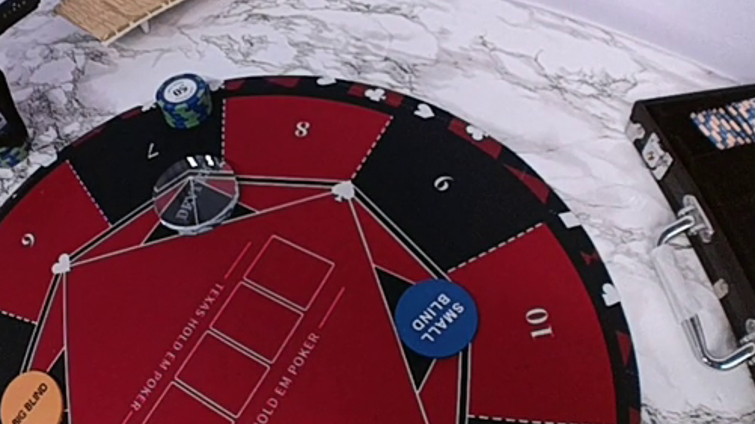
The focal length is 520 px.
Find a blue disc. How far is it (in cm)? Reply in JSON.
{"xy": [436, 316], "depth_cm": 29.0}
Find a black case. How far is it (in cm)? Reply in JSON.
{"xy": [724, 187], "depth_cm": 28.8}
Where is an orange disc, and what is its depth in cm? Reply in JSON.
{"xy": [30, 409], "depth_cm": 27.5}
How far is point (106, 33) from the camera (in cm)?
44.2
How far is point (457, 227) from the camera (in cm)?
32.4
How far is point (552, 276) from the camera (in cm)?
29.7
